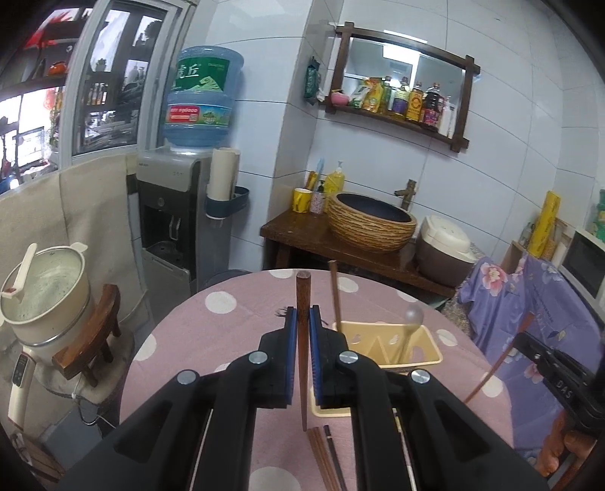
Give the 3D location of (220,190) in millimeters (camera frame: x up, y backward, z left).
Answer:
(206, -704, 270)

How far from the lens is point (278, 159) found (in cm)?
84.8

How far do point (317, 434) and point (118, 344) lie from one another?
491 millimetres

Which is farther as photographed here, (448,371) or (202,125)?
(202,125)

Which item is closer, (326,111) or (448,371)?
(448,371)

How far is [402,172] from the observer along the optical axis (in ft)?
3.468

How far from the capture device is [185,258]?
803 mm

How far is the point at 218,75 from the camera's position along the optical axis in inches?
22.10

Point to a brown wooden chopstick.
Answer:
(303,295)

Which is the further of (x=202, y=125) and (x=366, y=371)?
(x=202, y=125)

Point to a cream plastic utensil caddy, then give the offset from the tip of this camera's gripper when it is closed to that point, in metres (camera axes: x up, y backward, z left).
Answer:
(393, 340), offset (-0.091, -0.171, -0.131)

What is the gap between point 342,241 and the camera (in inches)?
35.51

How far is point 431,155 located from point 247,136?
887 mm

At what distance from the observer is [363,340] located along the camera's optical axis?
0.295m

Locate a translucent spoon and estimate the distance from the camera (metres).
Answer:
[414, 319], 0.289 metres

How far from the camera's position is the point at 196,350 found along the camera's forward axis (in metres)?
0.356

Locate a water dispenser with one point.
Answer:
[178, 211]

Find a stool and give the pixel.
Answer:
(100, 327)

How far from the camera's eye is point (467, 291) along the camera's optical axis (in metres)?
0.722

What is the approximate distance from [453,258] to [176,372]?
2.685 ft

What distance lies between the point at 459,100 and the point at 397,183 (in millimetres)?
600

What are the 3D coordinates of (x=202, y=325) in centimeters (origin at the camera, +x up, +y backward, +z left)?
(-14.1, -41.0, 19.9)
